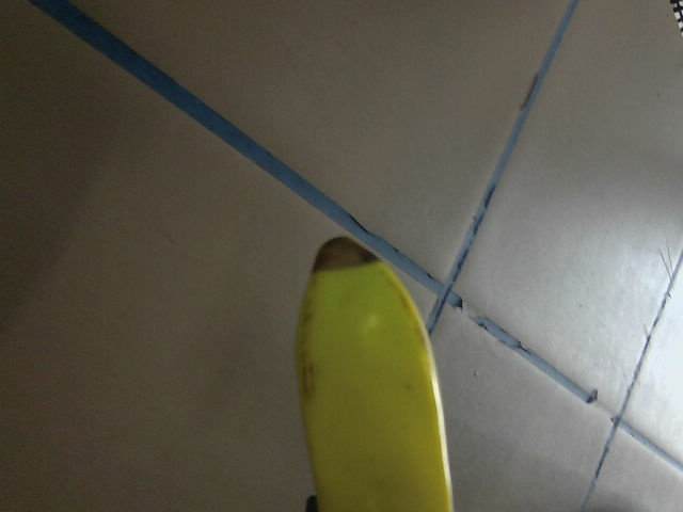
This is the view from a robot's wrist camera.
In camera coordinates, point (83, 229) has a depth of 23 cm.
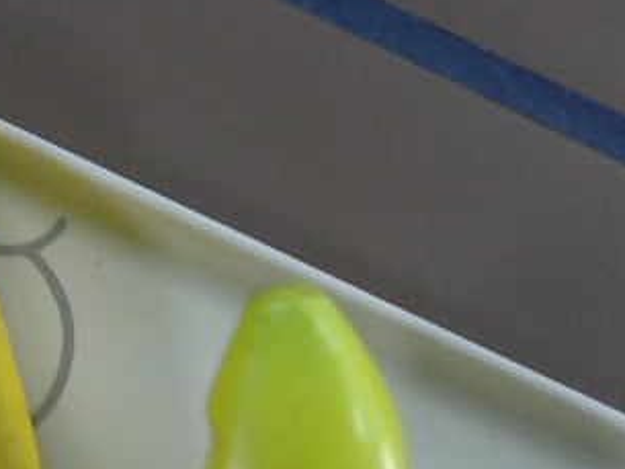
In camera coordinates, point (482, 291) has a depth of 20 cm.
